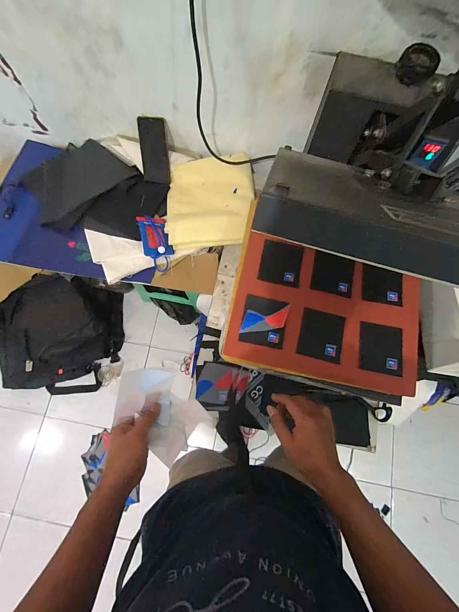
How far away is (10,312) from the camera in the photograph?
1.19 m

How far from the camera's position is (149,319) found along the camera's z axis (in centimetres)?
129.2

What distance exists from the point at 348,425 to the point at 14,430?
5.073 feet

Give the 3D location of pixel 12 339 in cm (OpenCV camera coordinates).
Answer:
(-99.7, 15.2, 119.0)

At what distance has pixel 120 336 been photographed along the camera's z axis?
1289 millimetres

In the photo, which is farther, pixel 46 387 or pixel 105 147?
pixel 46 387

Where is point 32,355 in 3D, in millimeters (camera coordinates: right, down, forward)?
(-903, 224, 1183)

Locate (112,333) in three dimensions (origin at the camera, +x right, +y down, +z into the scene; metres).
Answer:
(-0.574, 0.133, 1.272)

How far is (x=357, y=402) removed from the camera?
639 mm

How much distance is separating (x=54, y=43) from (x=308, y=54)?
0.54 meters

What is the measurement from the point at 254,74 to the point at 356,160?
290 millimetres

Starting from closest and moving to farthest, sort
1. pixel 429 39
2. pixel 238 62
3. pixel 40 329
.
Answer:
pixel 429 39 → pixel 238 62 → pixel 40 329

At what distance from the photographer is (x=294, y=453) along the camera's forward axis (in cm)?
39.0

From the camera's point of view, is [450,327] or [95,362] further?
[95,362]

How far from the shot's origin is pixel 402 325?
1.777ft

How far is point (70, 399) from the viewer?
122.9 cm

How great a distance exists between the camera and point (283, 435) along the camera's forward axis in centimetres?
40.9

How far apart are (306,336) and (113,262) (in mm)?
531

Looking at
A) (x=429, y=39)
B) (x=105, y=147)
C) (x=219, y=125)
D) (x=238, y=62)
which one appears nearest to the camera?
(x=429, y=39)

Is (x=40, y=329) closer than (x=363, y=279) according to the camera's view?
No

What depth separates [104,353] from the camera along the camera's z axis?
1240 mm

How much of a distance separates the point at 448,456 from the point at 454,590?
50.8 centimetres

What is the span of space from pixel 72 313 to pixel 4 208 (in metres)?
0.57
